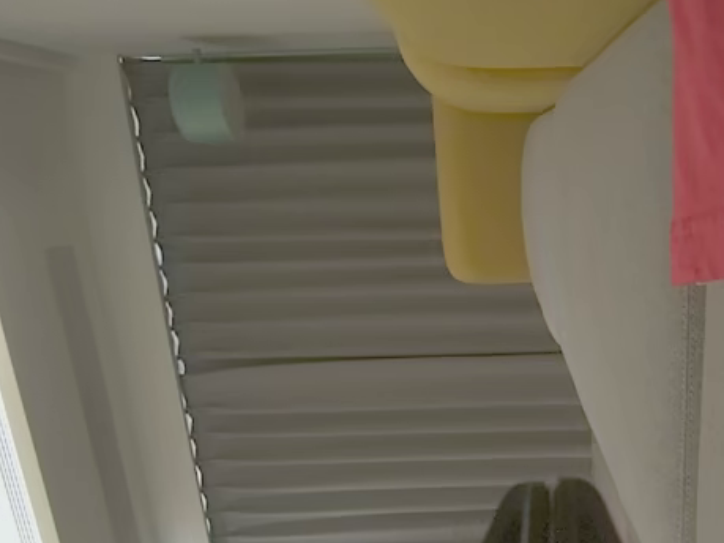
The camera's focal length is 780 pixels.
> How far does point [63, 245] lie from the point of view of this shot? A rough figure will do. Answer in a sentence.
I'd estimate 4.0 meters.
> Could you figure out which of point [499, 251] and point [284, 406] is farther away? Answer in a sentence.
Point [284, 406] is the farther one.
> How far away from the viewer does point [238, 152] sit? A rough figure will do. Answer in a sentence.
It's 4.1 meters away.
> How far back from the lens is point [76, 231]? A rough figure will do. Tell me briefly.
About 4.1 meters from the camera.
> In the actual world, point [499, 251] is how far from point [284, 406]? A rough figure will do. Answer in a sentence.
The distance is about 1.7 meters.
> Estimate the distance that separates point [150, 401] and point [415, 205]. A rough figure will do. Tell me briefly.
Estimated: 1.7 meters.
> Quick check: how far is point [238, 152] from point [76, 231]? A rough figure will do. Tell me briefly.
roughly 0.8 meters
